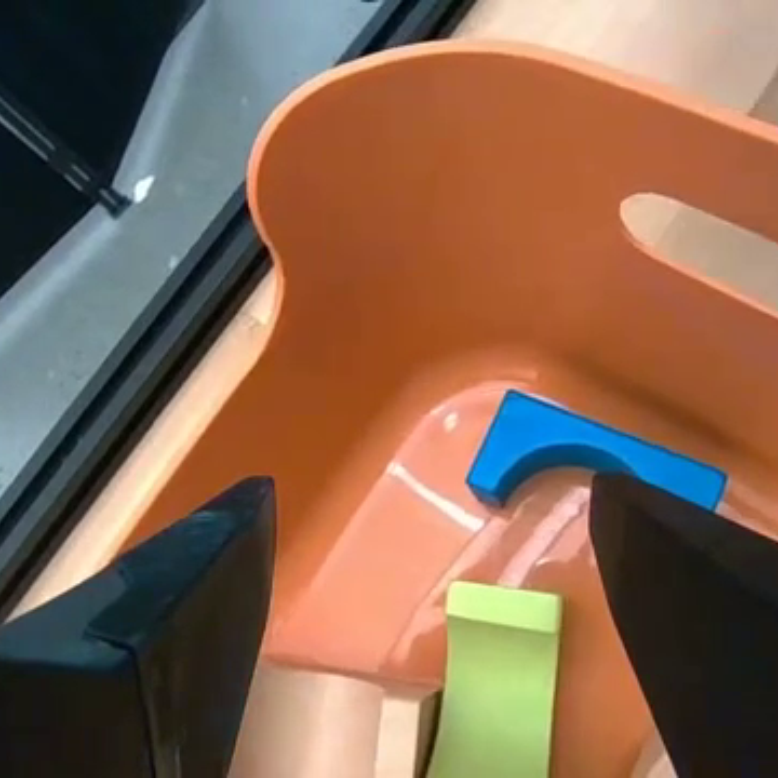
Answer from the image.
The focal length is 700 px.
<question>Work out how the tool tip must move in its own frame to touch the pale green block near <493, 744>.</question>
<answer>2.2 cm right / 8.9 cm down / 4.0 cm forward</answer>
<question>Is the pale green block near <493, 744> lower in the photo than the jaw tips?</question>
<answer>yes</answer>
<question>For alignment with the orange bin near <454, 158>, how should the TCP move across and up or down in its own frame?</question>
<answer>0.8 cm right / 5.2 cm up</answer>
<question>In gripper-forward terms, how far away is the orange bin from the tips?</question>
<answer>5.7 cm</answer>
